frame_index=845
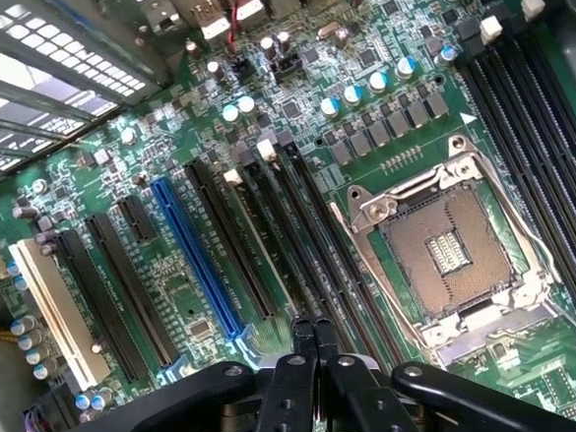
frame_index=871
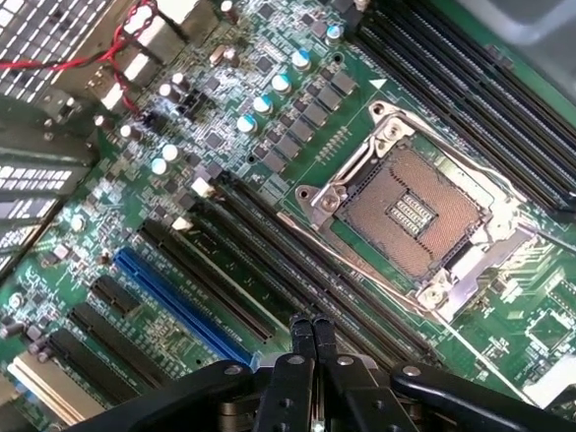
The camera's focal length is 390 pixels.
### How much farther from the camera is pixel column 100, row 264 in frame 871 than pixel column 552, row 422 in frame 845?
0.133 m

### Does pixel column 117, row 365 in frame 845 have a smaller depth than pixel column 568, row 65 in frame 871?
Nope

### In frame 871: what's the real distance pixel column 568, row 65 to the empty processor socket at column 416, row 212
About 0.092 m

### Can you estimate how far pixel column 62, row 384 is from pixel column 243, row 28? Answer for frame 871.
About 0.215 m

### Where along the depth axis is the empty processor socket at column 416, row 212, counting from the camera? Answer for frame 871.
About 0.198 m

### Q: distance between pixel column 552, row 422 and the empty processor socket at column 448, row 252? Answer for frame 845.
About 0.125 m

